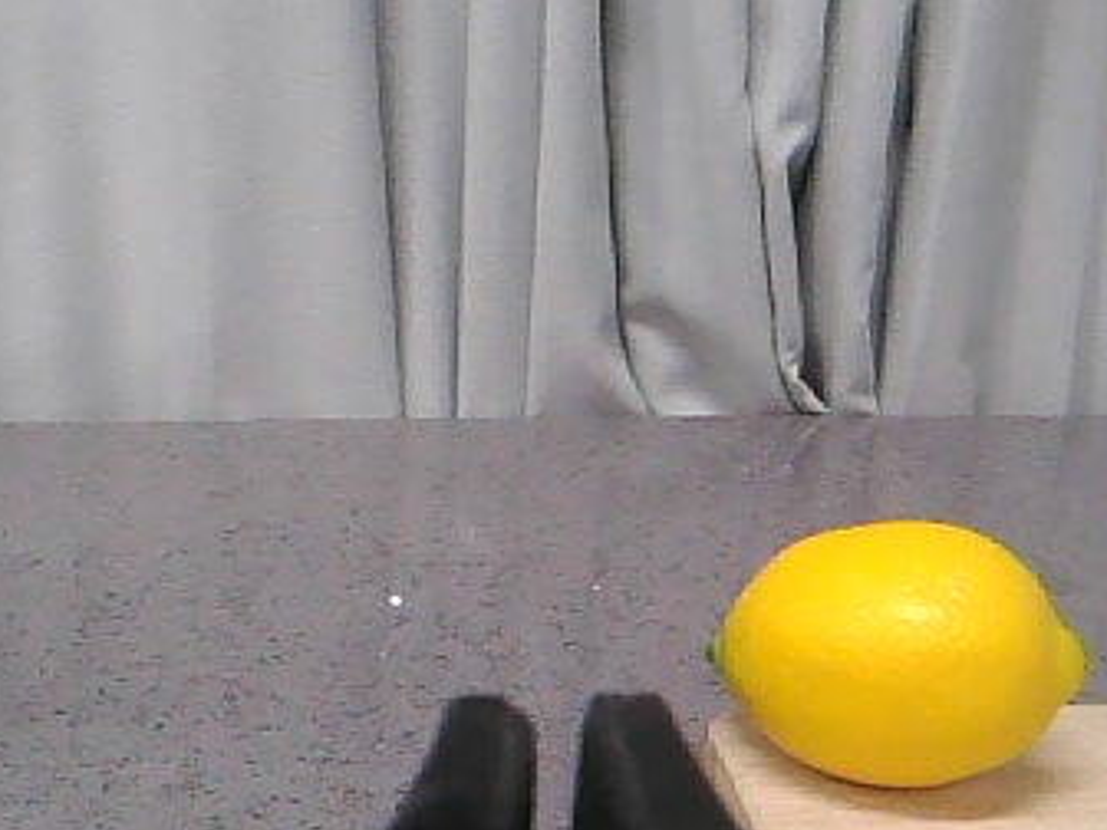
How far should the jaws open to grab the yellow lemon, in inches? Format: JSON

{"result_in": 2.9}

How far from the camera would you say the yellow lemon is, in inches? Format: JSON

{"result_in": 15.3}

